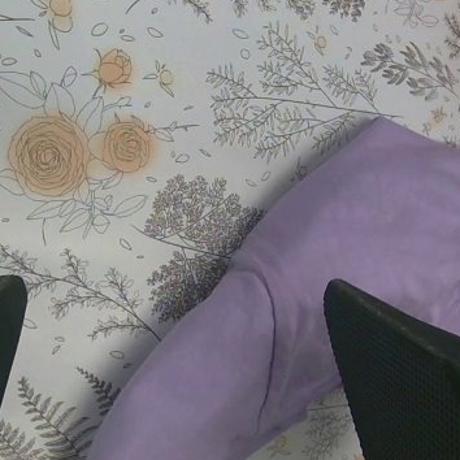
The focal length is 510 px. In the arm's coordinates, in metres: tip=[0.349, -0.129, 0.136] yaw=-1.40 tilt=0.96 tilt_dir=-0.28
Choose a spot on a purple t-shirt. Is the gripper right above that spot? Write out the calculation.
Purple t-shirt: pixel (443, 230)
Going straight down, the gripper lands at: (48, 254)
Error right in the image: about 0.244 m
Error up in the image: about 0.008 m
Image right, in the arm's axes = (cos(yaw), sin(yaw)) = (cos(-1.40), sin(-1.40)) = (0.170, -0.985)
Image up, in the arm's axes = (-sin(yaw), cos(yaw)) = (0.985, 0.170)
Move = error right * image right + error up * image up = 0.244 * (0.170, -0.985) + 0.008 * (0.985, 0.170) = (0.049, -0.239) m
New position = tip + move = (0.349, -0.129) + (0.049, -0.239) = (0.398, -0.368) m
Length of the move = sqrt(0.049^2 + (-0.239)^2) = 0.244 m
Lined up (within 0.02 m)? 0.244 >= 0.02, so no
